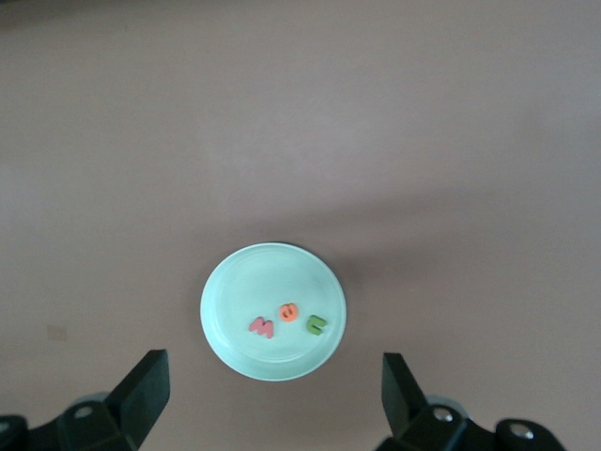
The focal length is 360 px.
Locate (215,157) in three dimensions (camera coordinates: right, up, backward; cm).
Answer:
(-11.9, 9.5, -49.4)

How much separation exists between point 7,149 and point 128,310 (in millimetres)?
279

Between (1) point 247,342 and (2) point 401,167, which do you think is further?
(1) point 247,342

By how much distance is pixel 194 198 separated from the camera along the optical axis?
50.3 centimetres

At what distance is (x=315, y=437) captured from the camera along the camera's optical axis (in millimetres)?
547

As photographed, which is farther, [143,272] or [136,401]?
[143,272]

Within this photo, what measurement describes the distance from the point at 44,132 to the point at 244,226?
0.30m

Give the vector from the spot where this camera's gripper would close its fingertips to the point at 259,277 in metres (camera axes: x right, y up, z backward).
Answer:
(-0.050, -0.011, -0.348)

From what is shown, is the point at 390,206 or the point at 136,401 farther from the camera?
the point at 390,206

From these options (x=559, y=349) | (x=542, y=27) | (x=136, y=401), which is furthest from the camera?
(x=559, y=349)

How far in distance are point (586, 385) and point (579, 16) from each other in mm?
501

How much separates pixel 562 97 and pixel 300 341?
48.0 cm

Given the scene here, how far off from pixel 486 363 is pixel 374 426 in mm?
190

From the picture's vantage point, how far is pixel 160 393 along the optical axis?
14.1cm

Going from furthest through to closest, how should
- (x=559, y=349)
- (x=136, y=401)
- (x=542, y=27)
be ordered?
1. (x=559, y=349)
2. (x=542, y=27)
3. (x=136, y=401)

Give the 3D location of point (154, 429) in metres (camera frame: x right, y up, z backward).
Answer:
(-0.229, -0.313, -0.556)

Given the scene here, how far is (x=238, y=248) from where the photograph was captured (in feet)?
1.68

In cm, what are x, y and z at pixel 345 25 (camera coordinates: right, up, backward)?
(5.4, 25.9, -46.4)

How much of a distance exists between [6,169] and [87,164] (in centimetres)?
11.8

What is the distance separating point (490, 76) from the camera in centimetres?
46.7

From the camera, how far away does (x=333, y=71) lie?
47.3 centimetres

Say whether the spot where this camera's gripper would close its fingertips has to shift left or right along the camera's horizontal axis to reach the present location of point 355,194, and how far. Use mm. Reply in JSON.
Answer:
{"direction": "right", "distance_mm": 82}

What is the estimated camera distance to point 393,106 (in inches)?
18.75

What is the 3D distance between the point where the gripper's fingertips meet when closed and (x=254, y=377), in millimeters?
382

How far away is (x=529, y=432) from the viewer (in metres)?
0.09

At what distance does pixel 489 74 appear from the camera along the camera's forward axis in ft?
1.53

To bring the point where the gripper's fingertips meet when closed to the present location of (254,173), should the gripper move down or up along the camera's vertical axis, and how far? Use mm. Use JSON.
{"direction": "up", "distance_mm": 133}
